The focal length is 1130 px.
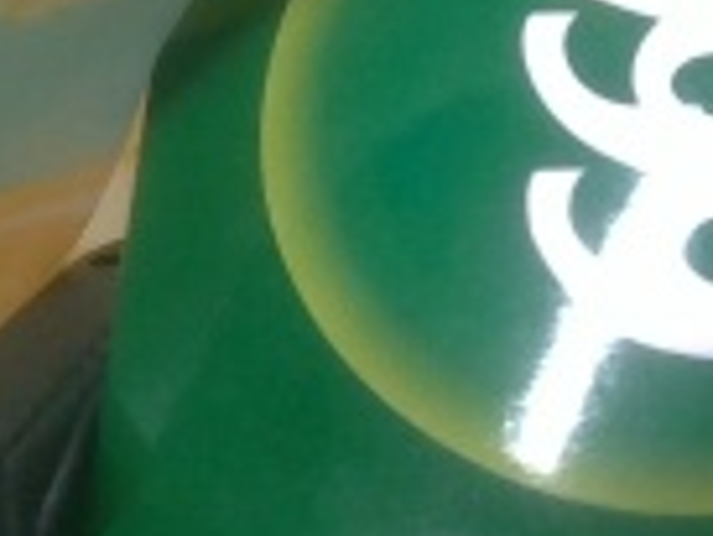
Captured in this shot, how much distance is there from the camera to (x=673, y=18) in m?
0.07

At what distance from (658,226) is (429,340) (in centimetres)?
1.5

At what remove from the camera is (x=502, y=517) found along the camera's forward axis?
64 millimetres

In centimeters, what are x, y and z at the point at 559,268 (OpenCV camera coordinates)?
(1.2, 0.0, 6.6)

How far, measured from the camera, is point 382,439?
66 mm

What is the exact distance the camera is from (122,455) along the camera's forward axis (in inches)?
2.79

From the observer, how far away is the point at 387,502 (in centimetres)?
6.5

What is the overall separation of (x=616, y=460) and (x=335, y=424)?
16 mm

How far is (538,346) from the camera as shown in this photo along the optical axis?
65 mm

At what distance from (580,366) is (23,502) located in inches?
1.28

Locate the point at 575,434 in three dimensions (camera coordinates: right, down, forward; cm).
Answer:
(1.3, 1.0, 6.4)

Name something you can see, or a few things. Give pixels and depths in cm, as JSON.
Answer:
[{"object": "box", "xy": [668, 236], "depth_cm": 6.5}]

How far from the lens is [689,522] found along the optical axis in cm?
6.1

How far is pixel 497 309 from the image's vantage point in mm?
66

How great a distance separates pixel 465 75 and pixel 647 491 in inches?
1.09
